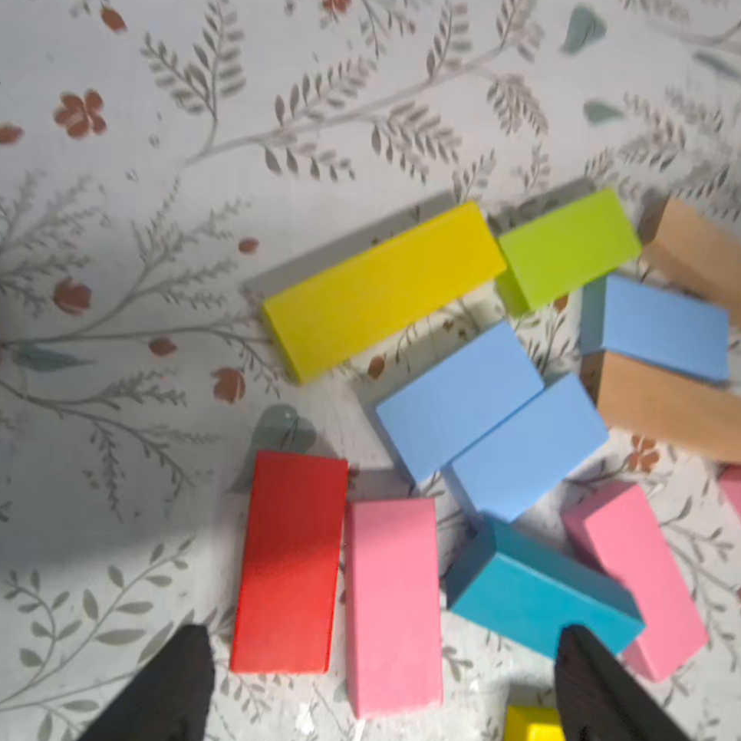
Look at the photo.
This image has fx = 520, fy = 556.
* **width of the red block at <291, 560>:** 29 millimetres
* **width (the teal block at <538, 590>):** 32 millimetres
* **the teal block at <538, 590> tip-to-tip length:** 64 millimetres
* **the teal block at <538, 590> distance from viewpoint:** 167 millimetres
* **distance between the pink block at <394, 602> and the red block at <291, 560>:** 36 millimetres
